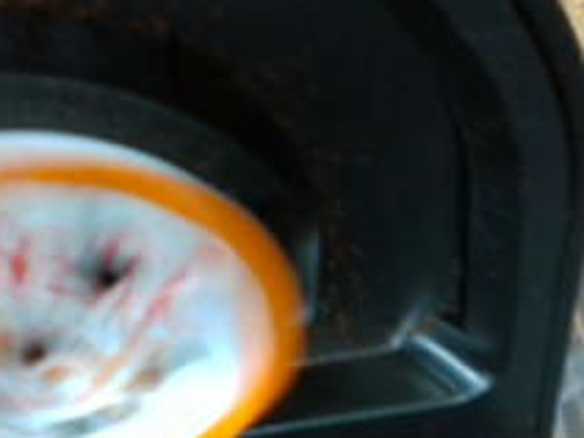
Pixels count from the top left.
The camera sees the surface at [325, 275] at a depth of 0.106 metres.
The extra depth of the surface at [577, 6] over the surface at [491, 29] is 0.322 metres.
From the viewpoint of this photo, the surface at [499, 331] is 0.106 metres away.
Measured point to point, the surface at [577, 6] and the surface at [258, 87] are 0.349 metres apart.
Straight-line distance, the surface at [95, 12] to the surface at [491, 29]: 0.035 metres.
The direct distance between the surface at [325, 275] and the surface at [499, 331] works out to 0.023 metres.
